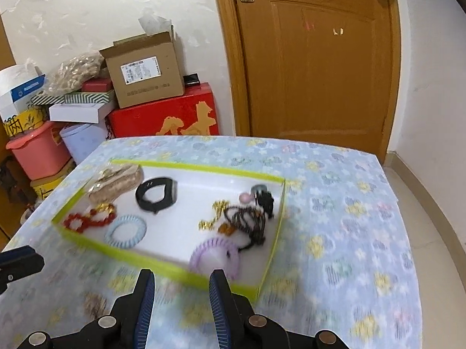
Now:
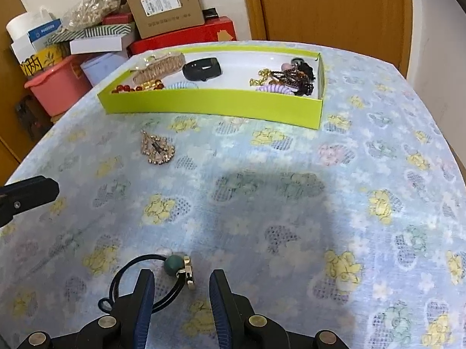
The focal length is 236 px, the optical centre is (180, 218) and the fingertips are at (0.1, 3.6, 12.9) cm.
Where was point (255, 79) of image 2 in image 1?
[205, 220]
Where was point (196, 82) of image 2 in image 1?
[146, 216]
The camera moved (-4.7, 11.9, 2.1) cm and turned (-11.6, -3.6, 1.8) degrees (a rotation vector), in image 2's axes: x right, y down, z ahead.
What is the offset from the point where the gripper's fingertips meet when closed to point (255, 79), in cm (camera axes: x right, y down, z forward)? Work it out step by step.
Match in image 1: (205, 220)
Lens distortion: too large to triangulate
Estimated depth: about 25.3 cm
Right of the camera: about 9.6 cm
Down from the camera: about -17.8 cm
Offset = (right, down, depth) - fingertips = (9.6, -17.8, 25.3) - (0.1, 3.6, 12.9) = (9.5, -21.4, 12.4) cm
Between the fingers? no
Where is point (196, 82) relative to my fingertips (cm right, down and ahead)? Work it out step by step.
Match in image 1: (146, 216)
Lens distortion: too large to triangulate
Estimated depth: about 28.1 cm
Right of the camera: about 2.1 cm
Down from the camera: about -18.4 cm
Offset = (right, down, depth) - fingertips = (2.1, -18.4, 28.1) - (0.1, 3.6, 12.9) = (2.0, -22.0, 15.2) cm
Between the fingers? no
